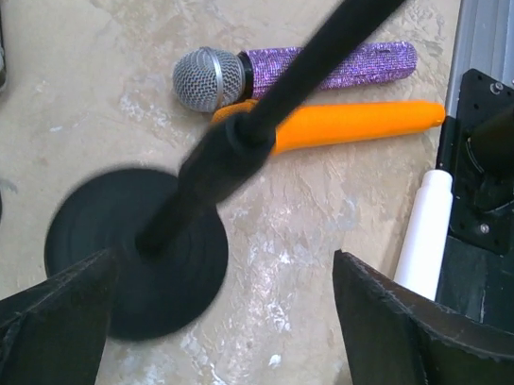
**Question:** If the purple microphone located at [218, 76] is going to bump into the orange microphone located at [321, 124] by moving sideways, it has to move which way in the picture, right or left?
**Answer:** Right

**Question:** Horizontally speaking, is the orange microphone located at [321, 124] between the purple microphone located at [218, 76] and the left edge of the image?
**Answer:** No

